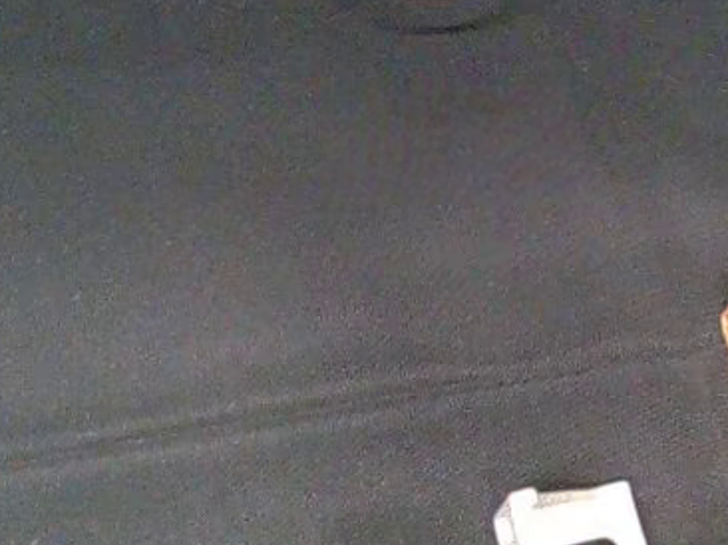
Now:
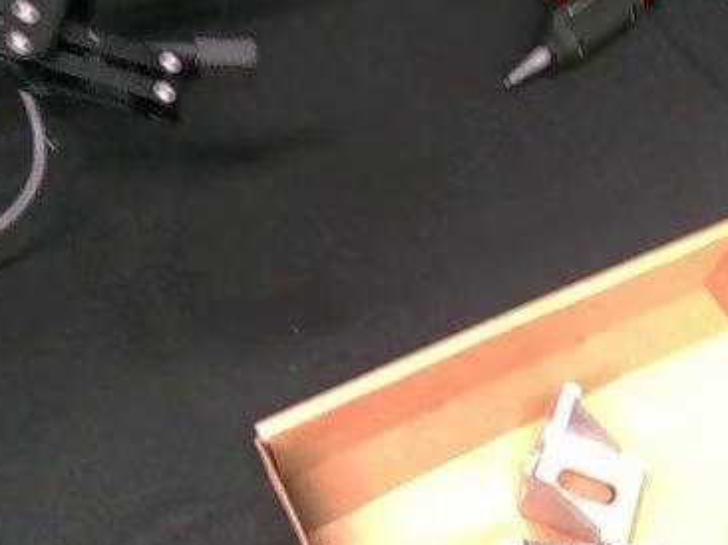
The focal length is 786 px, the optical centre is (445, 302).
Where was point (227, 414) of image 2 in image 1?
[681, 248]
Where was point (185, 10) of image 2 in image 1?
out of view
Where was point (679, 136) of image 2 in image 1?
out of view
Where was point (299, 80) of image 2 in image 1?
out of view
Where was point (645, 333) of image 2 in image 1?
out of view
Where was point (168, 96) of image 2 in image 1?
out of view
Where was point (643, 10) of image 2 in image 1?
out of view
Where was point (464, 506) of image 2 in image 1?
out of view
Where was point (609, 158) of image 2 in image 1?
out of view
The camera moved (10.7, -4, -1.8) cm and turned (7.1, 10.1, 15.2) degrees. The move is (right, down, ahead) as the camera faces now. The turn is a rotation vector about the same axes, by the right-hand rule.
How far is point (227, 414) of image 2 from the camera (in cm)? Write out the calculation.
Same point in image 1: (681, 248)
Lens distortion: small
Corrected for the turn = (681, 248) rotated by (-7.1, -10.1, -15.2) degrees = (528, 305)
Parallax in x = 528 - 227 = 301 px
Pixels from centre = 528 - 445 = 83 px
Depth = (focal length * move right - pixels from centre * move ahead) / parallax = (786 * 10.7 - 83 * (-1.8)) / 301 = (8410.2 - (-149.4)) / 301 = 8559.6 / 301 = 28.4 cm
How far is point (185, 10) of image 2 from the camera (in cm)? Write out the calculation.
Same point in image 1: out of view, so can't triangulate
Estimated depth ≈ 38.4 cm
